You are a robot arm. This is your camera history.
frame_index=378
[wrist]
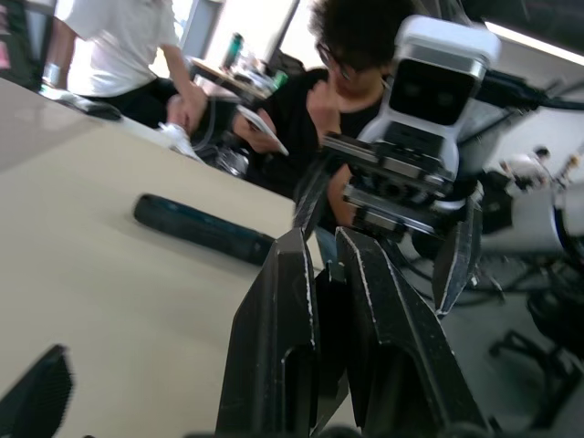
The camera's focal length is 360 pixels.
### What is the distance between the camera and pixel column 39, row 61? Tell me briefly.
Roughly 94.8 centimeters.

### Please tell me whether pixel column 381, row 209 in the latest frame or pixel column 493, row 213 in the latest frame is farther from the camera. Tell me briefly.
Pixel column 493, row 213 in the latest frame, I'd say.

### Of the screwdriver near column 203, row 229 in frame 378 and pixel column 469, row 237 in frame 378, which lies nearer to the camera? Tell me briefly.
Closer: pixel column 469, row 237 in frame 378

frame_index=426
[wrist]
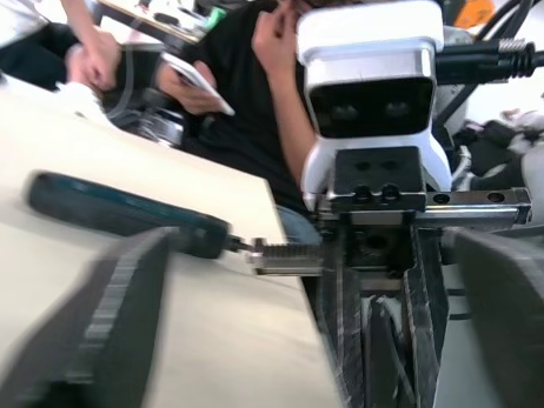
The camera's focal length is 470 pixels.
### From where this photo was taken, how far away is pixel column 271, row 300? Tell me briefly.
40.8 centimeters, roughly.

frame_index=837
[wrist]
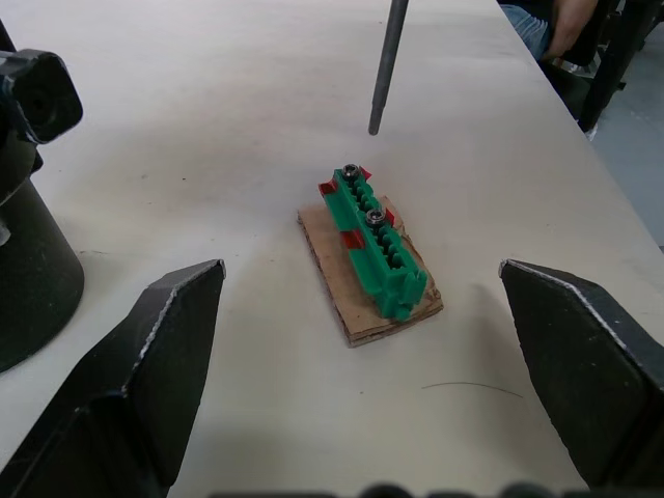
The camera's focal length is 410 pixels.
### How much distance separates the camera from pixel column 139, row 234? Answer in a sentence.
I'd estimate 12.0 centimeters.

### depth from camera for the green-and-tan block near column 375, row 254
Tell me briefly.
Roughly 9.7 centimeters from the viewpoint.

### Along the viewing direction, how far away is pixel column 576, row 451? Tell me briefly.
7.1 centimeters or so.

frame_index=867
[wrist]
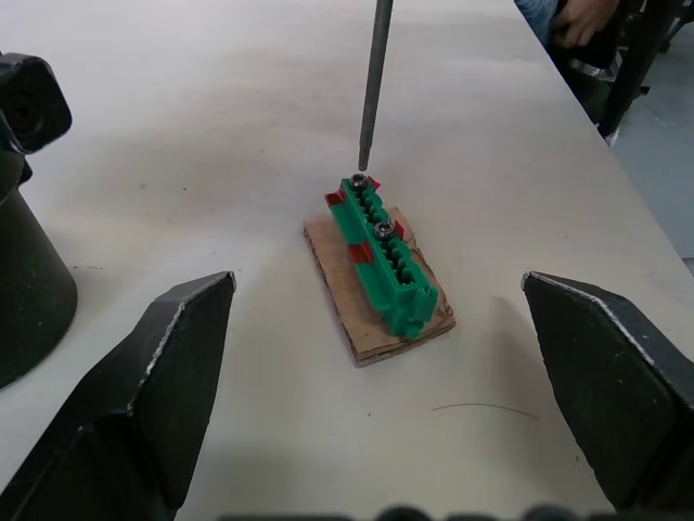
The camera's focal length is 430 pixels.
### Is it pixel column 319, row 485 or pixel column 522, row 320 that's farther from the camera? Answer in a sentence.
My answer is pixel column 522, row 320.

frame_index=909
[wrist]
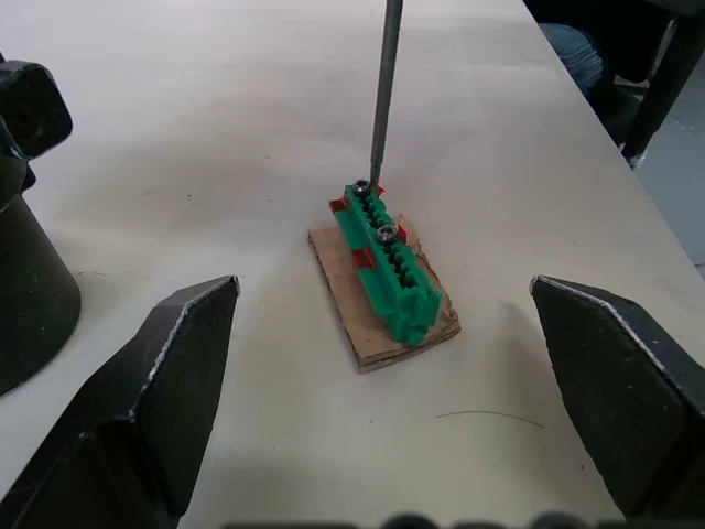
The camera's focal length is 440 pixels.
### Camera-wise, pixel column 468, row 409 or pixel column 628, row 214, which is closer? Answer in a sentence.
Pixel column 468, row 409 is nearer.

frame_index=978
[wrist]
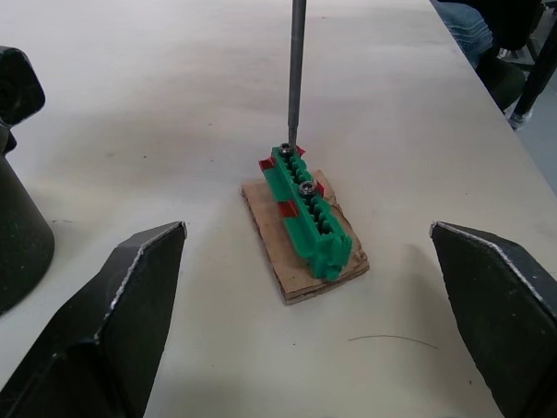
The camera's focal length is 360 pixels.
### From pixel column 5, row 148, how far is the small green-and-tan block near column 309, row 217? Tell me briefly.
7.8 centimeters

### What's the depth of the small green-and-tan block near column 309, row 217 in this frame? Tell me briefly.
Maybe 9.7 centimeters.

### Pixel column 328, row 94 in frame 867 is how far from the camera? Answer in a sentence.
The depth is 18.7 centimeters.

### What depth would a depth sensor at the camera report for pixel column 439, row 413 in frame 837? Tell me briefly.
Looks like 8.4 centimeters.

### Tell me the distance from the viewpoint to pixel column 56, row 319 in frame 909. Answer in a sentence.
I'd estimate 9.9 centimeters.

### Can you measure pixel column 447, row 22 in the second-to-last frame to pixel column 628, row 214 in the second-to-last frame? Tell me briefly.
Roughly 19.6 centimeters in a straight line.

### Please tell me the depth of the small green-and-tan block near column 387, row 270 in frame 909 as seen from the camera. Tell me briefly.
Estimated at 9.7 centimeters.

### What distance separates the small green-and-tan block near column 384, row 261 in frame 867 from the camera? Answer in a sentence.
It's roughly 9.8 centimeters from the lens.

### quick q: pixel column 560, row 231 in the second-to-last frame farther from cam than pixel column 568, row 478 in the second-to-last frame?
Yes.

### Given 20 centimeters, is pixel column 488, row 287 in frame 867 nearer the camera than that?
Yes.

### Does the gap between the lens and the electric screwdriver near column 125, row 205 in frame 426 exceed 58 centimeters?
No.

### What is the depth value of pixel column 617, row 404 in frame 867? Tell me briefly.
About 6.7 centimeters from the camera.

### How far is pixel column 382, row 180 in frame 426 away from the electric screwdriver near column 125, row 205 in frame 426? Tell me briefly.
About 27.2 centimeters apart.

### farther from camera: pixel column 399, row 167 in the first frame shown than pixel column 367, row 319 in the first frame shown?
Yes.

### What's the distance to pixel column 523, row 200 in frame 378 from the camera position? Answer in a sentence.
I'd say 33.6 centimeters.

